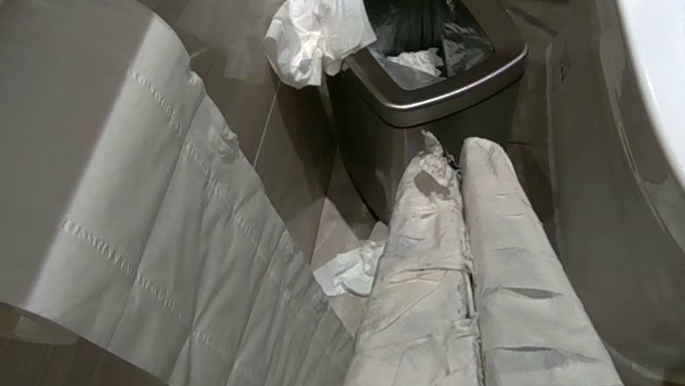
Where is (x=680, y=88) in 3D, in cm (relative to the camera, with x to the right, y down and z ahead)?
(24.0, -7.4, 40.1)

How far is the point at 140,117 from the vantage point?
197 millimetres

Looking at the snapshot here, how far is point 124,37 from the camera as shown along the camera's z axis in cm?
19.7

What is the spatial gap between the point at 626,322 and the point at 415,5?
451mm

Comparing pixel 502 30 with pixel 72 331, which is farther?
pixel 502 30

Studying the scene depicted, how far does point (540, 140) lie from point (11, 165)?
0.842m

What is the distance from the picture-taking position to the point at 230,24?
0.495 m

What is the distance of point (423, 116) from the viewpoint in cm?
57.8

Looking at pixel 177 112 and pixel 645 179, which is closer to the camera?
pixel 177 112

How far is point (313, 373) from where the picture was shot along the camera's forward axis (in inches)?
16.76

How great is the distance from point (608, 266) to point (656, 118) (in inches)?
12.21

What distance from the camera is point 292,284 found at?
1.198 ft

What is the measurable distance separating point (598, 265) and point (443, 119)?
27.1cm

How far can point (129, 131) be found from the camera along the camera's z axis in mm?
192

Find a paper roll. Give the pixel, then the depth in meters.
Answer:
[40, 159], 0.171 meters

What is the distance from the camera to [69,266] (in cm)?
16.9

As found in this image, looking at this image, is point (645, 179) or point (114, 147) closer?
point (114, 147)

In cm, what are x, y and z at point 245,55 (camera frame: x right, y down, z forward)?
(-8.3, -12.0, 53.4)
